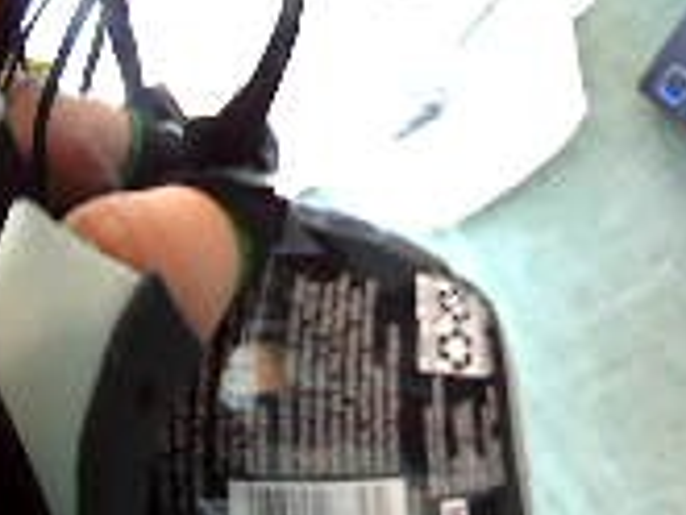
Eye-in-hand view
Find the depth of the point at 663,226. [m] -> 0.08
What's the camera depth reading for the point at 600,500 (m)? -> 0.10
Guess how far the point at 505,155 is from the lens. [m] -> 0.12
Does the camera see the point at 592,226 at a greater distance than the point at 683,251? Reply YES or NO. -> YES
What is the distance between the camera and the point at 625,39 (m)? -> 0.08
